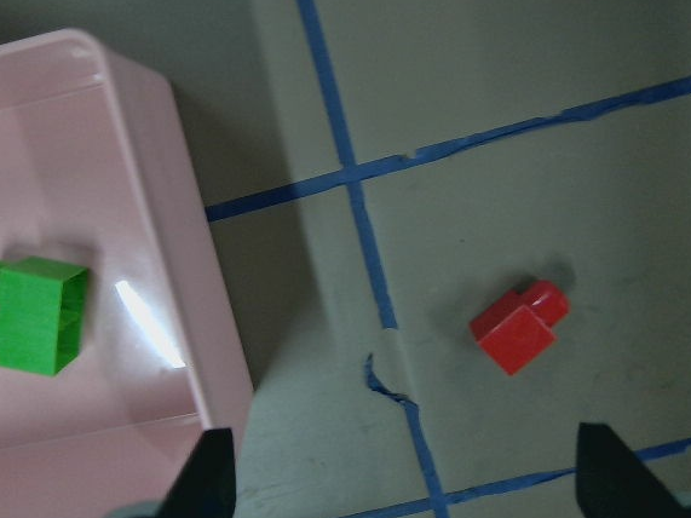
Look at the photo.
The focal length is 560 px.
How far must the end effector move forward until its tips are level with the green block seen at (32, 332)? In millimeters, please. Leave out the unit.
175

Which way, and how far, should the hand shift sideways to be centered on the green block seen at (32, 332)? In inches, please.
left by 8.3

